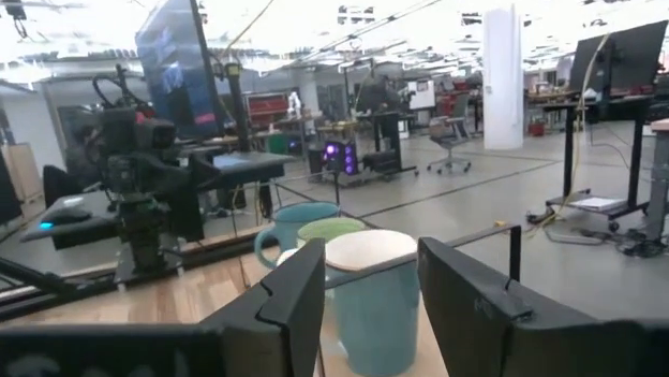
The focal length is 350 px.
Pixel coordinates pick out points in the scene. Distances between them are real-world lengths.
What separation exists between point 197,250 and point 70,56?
5.373 metres

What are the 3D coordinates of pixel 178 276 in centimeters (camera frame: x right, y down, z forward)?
(-31.4, 17.7, 70.1)

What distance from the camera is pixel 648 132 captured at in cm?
271.3

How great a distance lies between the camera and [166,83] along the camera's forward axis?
3.958 ft

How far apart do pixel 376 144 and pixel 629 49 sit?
2.972 meters

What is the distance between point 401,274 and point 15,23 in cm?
626.0

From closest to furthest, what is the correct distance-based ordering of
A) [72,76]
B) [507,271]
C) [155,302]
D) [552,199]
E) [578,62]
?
[155,302] < [507,271] < [578,62] < [552,199] < [72,76]

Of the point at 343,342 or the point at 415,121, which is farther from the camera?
the point at 415,121

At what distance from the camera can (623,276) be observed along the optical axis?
6.701 feet

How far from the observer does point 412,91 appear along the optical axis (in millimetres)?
5202

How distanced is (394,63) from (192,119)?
16.438 feet

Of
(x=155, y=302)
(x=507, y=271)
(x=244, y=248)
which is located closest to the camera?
(x=155, y=302)

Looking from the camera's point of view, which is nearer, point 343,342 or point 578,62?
point 343,342

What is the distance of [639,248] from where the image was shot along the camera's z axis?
2280 mm

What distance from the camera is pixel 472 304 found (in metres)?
0.070

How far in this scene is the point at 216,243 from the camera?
0.814m

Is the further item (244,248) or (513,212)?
(513,212)

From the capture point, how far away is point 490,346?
6.4 centimetres

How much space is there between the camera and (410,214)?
3547 mm

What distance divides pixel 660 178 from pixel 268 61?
4755 mm

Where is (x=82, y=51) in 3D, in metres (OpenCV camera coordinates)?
(-3.381, -1.838, 4.654)

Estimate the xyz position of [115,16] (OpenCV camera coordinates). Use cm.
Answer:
(-291.6, -228.2, 462.0)

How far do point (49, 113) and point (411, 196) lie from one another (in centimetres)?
493.6
